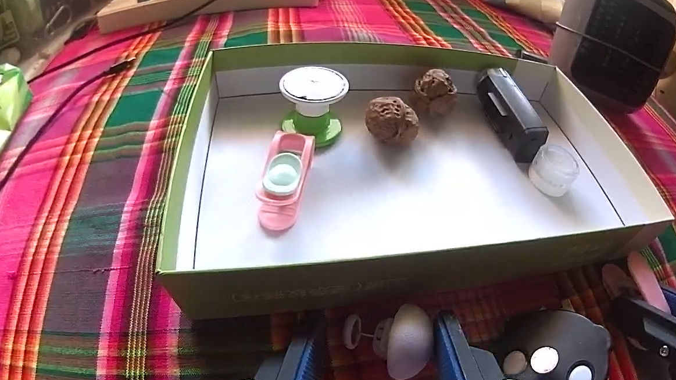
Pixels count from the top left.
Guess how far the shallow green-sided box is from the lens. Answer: 16.8cm
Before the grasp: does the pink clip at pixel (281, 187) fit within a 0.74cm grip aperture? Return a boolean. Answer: False
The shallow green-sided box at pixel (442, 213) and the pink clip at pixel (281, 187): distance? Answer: 7.6cm
